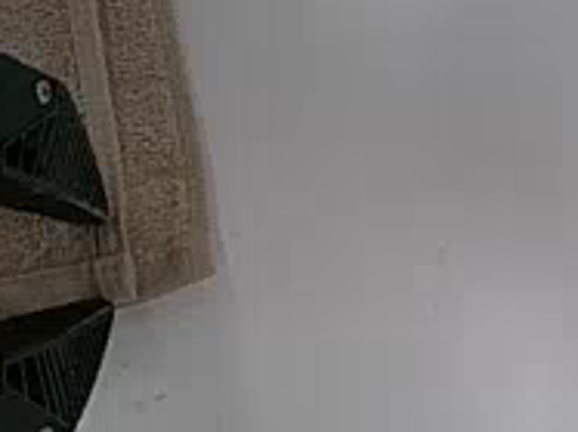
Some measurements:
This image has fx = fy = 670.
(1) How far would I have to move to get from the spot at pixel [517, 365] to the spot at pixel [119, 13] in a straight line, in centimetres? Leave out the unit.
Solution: 18.4
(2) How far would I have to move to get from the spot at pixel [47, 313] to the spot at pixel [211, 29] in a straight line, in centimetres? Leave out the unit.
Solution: 11.2
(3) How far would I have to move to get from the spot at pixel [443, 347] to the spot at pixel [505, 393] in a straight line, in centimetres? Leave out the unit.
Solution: 3.1
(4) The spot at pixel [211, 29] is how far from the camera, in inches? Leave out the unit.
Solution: 9.3
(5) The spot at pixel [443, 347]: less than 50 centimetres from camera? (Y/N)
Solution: Y.
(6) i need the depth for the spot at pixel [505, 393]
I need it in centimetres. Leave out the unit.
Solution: 23.9
